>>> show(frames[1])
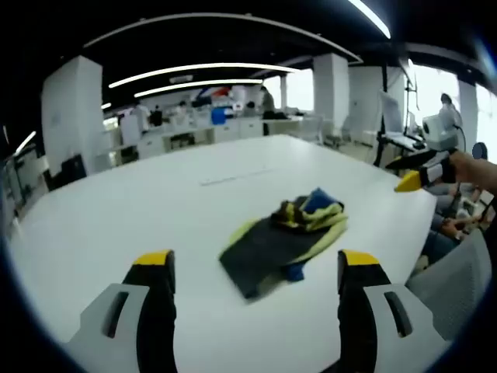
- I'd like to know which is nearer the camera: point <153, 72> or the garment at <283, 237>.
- The garment at <283, 237>, it seems.
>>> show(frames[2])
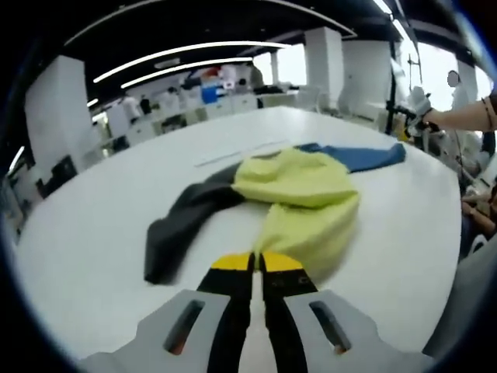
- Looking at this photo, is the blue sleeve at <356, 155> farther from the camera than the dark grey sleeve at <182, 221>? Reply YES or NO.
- YES
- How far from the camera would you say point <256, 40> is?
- Maybe 3.85m.
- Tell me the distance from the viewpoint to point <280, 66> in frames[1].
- Roughly 4.44m.
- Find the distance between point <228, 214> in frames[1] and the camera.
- The camera is 0.39m from point <228, 214> in frames[1].
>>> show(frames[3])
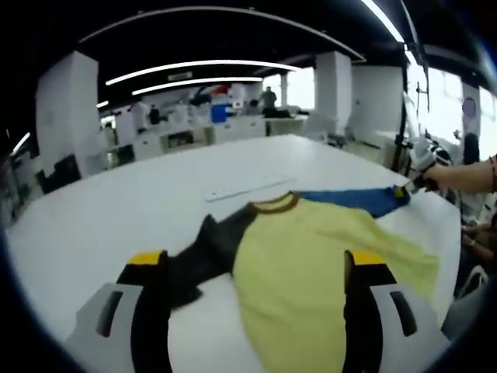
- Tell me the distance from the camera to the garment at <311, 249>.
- Maybe 0.25m.
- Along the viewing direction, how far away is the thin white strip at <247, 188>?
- The thin white strip at <247, 188> sits about 0.46m away.
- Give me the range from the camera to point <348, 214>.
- Around 0.32m.
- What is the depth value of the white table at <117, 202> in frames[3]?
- Maybe 0.40m.
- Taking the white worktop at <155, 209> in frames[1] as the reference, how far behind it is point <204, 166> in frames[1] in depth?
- That's about 0.29m.
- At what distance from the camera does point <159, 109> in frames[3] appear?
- That's 4.96m.
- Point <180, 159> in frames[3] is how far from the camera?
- 0.75m.
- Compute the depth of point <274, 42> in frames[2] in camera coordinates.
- Depth: 3.97m.
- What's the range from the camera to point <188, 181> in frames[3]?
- It's about 0.52m away.
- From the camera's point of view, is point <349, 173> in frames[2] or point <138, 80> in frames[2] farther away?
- Point <138, 80> in frames[2], by depth.
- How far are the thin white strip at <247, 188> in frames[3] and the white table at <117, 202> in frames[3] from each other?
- Estimated: 0.44m.
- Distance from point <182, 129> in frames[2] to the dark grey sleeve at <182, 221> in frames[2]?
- I'd say 0.77m.
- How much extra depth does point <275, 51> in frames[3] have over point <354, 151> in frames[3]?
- Point <275, 51> in frames[3] is farther by 0.53m.
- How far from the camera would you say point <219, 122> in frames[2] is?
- The depth is 0.84m.
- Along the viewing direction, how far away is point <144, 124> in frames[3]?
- 3.31m from the camera.
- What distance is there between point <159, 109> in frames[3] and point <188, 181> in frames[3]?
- 6.15m
